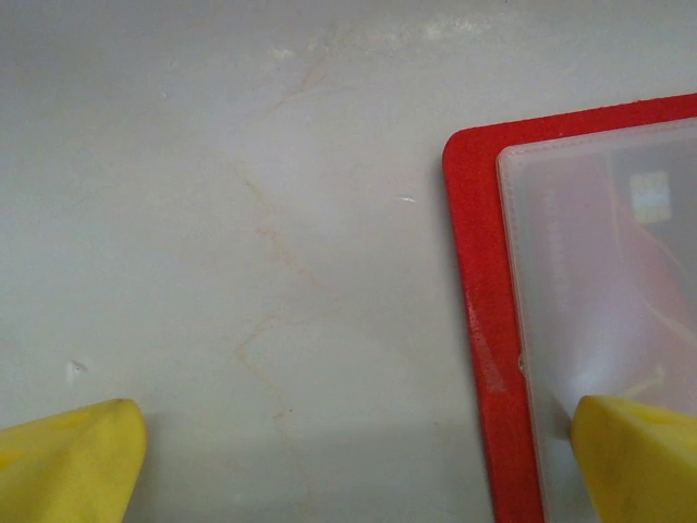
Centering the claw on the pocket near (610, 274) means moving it 60 millimetres to the right and 26 millimetres up.
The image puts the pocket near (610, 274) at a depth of 100 millimetres.
